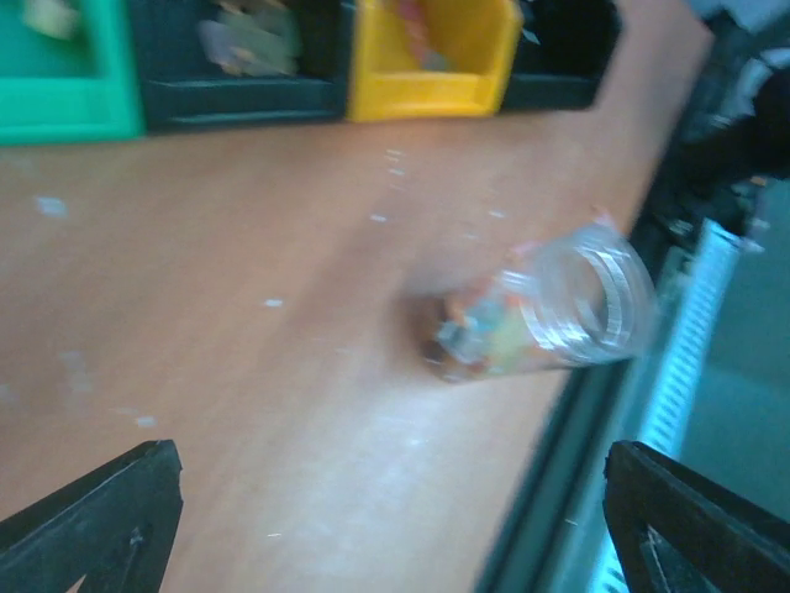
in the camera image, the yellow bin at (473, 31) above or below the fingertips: above
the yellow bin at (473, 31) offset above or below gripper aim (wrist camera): up: 10.1 cm
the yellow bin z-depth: 34.5 cm
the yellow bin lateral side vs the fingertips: right
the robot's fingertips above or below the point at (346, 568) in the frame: above
